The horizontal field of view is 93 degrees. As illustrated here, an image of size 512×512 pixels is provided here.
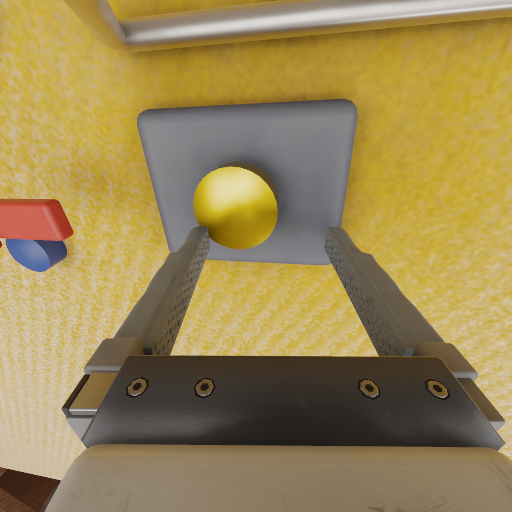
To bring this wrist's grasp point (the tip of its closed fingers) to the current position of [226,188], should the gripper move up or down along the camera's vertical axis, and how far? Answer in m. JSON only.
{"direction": "up", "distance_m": 0.028}

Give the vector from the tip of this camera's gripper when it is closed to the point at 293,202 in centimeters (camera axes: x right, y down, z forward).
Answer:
(1.9, -2.6, 0.8)

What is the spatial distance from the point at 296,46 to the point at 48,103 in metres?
0.193

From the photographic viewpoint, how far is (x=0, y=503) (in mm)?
1534

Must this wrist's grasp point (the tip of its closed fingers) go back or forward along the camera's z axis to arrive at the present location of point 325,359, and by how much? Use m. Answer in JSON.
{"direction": "back", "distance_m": 0.107}

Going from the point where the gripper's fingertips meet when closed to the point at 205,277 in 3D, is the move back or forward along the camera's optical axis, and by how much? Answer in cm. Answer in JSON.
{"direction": "forward", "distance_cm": 8.8}

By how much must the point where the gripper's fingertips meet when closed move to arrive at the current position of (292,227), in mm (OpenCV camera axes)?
(20, -9, 18)

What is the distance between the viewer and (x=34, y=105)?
192mm

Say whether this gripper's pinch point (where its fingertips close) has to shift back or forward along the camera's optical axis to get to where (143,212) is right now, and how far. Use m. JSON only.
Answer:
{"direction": "forward", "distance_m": 0.059}

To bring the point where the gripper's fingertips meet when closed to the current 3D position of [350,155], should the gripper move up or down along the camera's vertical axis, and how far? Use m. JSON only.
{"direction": "up", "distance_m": 0.053}

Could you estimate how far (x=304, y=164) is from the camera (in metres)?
0.161

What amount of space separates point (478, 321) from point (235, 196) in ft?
0.853

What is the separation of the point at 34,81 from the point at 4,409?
2.376ft

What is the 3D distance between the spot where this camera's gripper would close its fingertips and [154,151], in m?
0.101

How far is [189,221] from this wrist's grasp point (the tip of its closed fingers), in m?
0.070

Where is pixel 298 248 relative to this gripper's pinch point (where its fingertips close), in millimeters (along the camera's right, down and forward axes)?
(26, 7, 26)

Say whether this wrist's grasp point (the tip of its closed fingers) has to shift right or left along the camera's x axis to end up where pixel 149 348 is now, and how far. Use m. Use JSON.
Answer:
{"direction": "left", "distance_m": 0.042}

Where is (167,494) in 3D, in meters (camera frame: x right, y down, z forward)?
(-0.014, 0.038, 0.038)

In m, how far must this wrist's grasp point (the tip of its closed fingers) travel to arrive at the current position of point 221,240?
0.032

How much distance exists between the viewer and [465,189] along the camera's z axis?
175 mm
